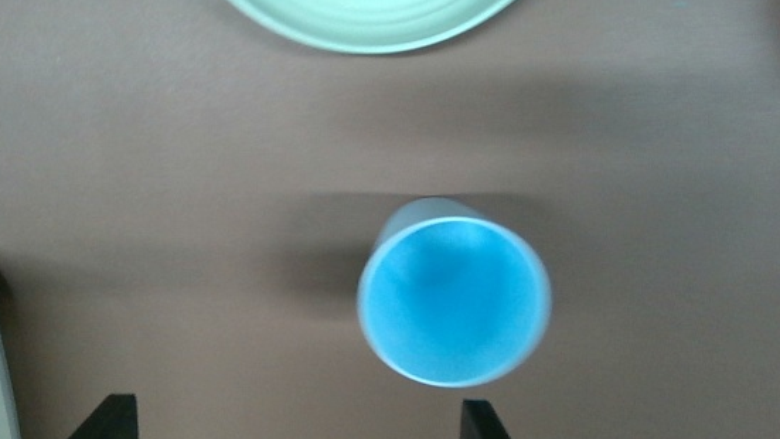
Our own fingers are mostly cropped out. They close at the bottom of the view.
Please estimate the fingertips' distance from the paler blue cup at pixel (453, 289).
162 millimetres
